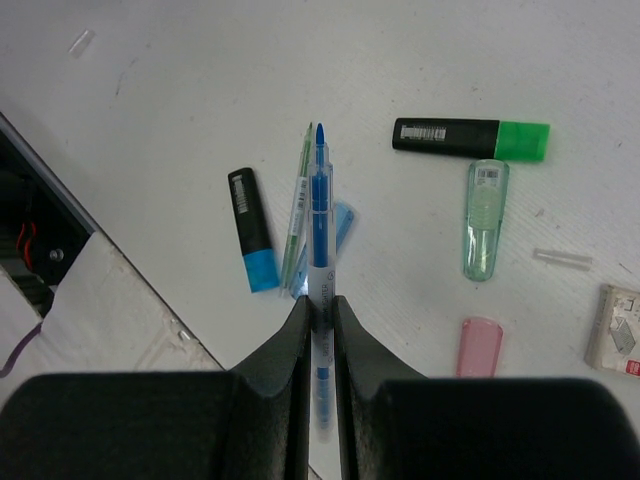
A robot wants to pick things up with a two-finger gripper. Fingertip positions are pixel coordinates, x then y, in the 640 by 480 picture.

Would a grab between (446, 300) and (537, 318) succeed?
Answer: No

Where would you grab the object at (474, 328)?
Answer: [[443, 338], [515, 353]]

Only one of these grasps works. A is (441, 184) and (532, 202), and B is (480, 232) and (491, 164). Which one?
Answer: A

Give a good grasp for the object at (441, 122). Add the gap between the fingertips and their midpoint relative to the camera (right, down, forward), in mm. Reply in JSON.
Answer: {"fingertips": [[450, 199], [523, 197]], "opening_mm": 49, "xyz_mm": [113, -34, 280]}

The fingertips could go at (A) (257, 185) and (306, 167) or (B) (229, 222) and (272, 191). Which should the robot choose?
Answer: B

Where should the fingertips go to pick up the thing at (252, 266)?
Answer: [[232, 236], [279, 222]]

